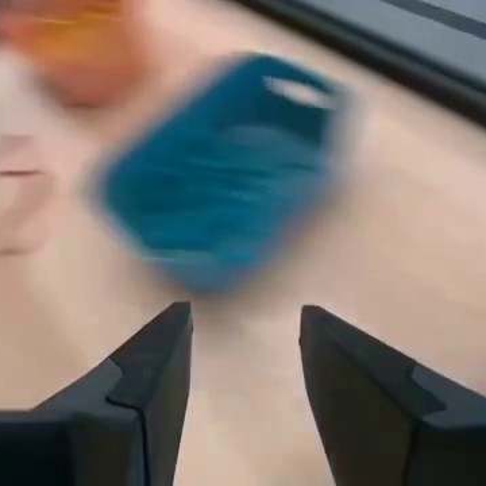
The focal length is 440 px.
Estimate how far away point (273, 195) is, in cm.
29.5
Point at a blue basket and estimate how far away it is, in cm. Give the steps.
Location: (208, 189)
Endpoints: (186, 104), (287, 225)
Size in the image = √((287 − 186)² + (225 − 104)²) = 158 px
Physical size ≈ 10.8 cm
Distance = focal length × physical size / size in the image = 440 × 10.8 / 158 = 30.1 cm
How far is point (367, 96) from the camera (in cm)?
32.5
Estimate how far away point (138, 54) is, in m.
0.41
